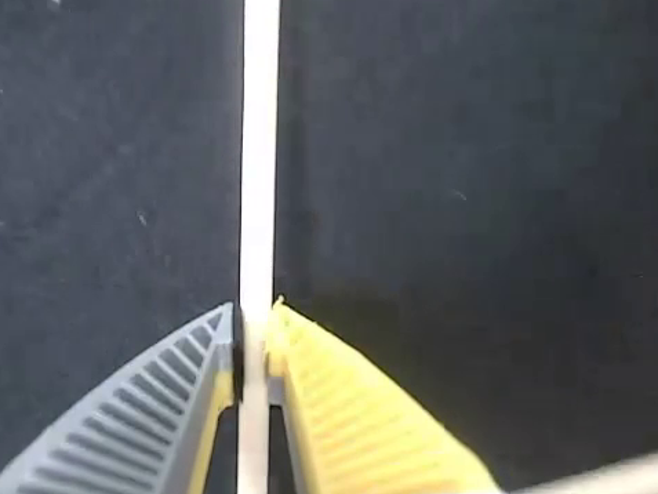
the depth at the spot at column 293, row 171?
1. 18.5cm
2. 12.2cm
2
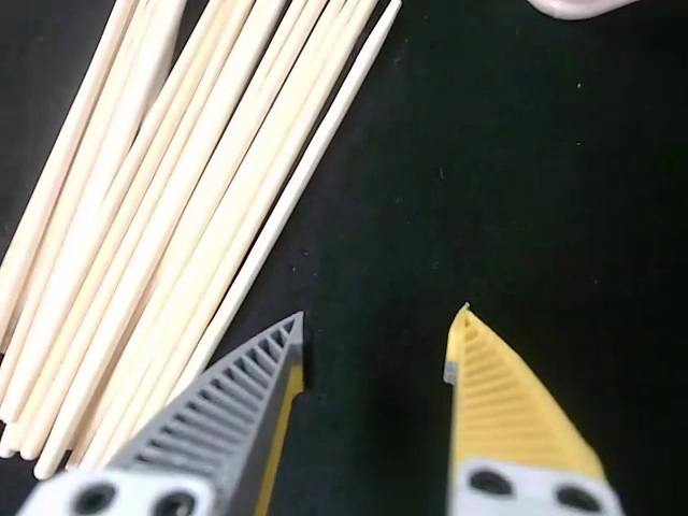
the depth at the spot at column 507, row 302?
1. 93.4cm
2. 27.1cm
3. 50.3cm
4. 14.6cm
4
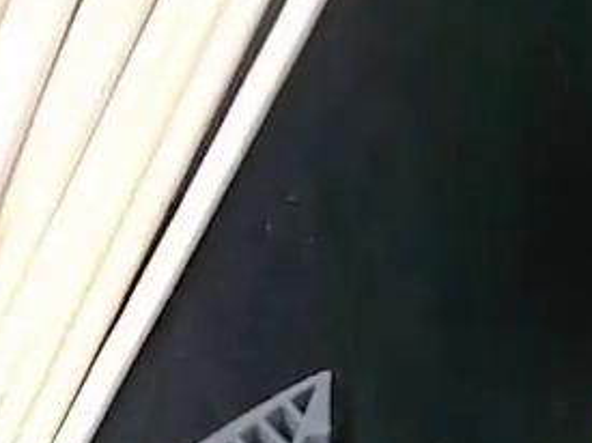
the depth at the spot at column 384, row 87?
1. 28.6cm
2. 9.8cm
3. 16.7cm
3
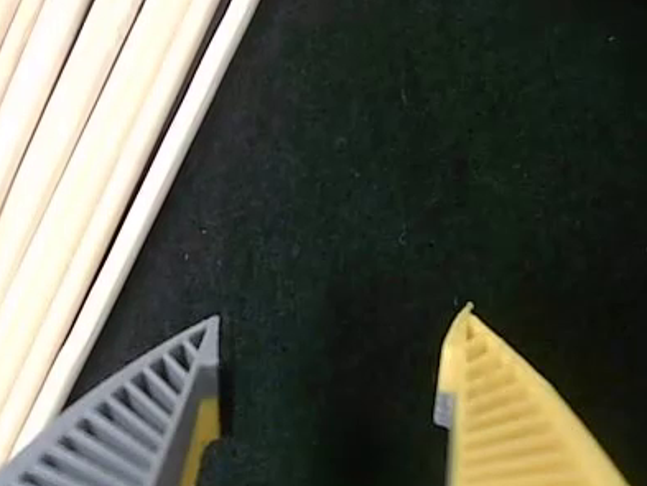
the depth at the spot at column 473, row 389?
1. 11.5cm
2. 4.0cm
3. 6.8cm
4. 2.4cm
1
